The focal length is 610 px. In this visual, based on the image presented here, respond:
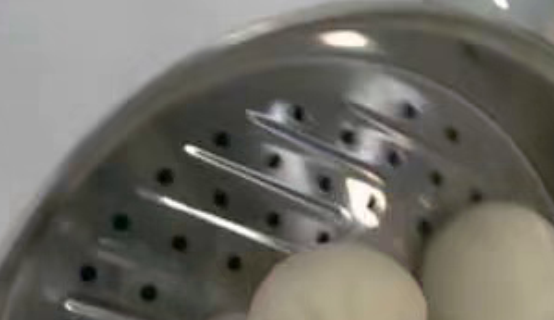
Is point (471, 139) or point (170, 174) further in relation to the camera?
point (471, 139)

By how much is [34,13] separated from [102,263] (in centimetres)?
20.3

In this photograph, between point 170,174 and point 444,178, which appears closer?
point 170,174

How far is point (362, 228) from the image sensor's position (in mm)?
274

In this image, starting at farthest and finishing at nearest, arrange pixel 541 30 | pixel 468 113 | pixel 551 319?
1. pixel 541 30
2. pixel 468 113
3. pixel 551 319

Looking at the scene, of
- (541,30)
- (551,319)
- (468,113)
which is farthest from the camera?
(541,30)

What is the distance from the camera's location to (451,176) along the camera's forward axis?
0.944 feet

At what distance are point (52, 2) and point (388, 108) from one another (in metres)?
0.225

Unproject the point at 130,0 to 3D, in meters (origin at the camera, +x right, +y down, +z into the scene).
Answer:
(-0.091, -0.098, 0.397)

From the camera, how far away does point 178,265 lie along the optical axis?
0.250 m

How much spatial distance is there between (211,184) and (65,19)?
189 mm

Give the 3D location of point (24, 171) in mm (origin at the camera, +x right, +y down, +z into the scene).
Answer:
(-150, 7, 372)

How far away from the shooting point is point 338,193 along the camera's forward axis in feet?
0.891

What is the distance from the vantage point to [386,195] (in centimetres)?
27.9

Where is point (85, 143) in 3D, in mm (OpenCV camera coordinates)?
(-54, -4, 176)

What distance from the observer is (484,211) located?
0.275m

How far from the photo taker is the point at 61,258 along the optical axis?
0.765 ft

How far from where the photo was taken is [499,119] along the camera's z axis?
11.04 inches

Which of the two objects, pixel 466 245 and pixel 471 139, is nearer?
pixel 466 245

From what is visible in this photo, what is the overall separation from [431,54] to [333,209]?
0.258ft

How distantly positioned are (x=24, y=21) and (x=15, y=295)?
21.1 cm

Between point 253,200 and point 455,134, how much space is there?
10.2 centimetres

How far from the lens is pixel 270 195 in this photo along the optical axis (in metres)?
0.263
